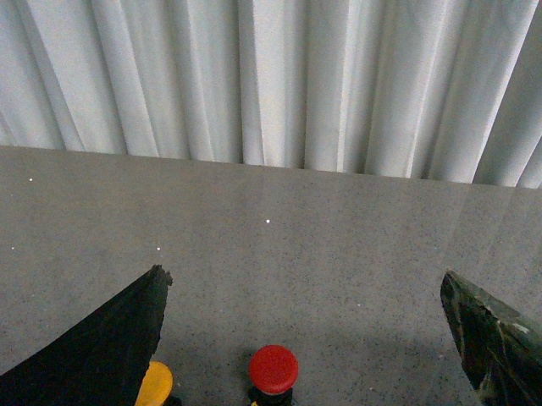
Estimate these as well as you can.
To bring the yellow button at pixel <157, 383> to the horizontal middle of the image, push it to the right.
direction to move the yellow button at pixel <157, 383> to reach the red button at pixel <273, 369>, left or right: right
